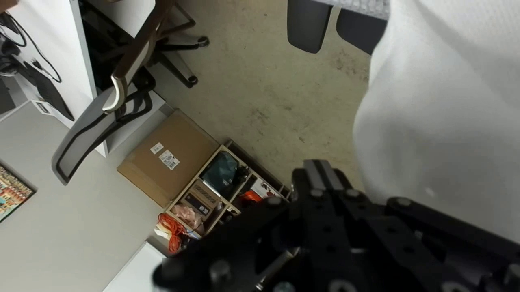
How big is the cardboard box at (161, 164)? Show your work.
Actual size ≈ 65.9 cm
Endpoints: (141, 189), (196, 124)
Size in the image = √((196 - 141)² + (189 - 124)²) = 85 px
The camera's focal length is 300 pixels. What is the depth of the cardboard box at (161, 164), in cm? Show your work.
Depth = focal length × actual size / size in the image = 300 × 65.9 / 85 = 232.6 cm
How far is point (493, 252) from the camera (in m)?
0.096
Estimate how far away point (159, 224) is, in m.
2.064
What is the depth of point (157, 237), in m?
2.169
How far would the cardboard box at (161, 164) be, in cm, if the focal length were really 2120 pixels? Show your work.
Depth = focal length × actual size / size in the image = 2120 × 65.9 / 85 = 1643.6 cm
